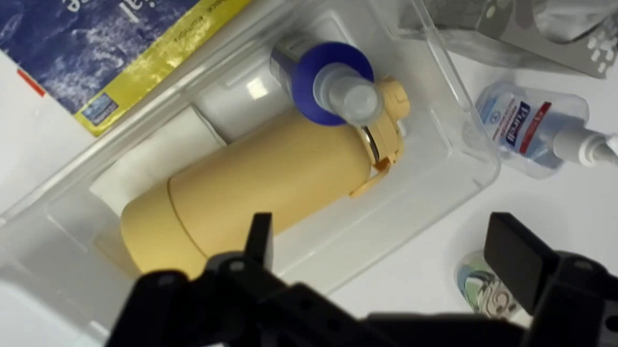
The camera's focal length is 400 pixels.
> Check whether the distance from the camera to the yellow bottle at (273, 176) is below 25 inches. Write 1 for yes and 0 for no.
1
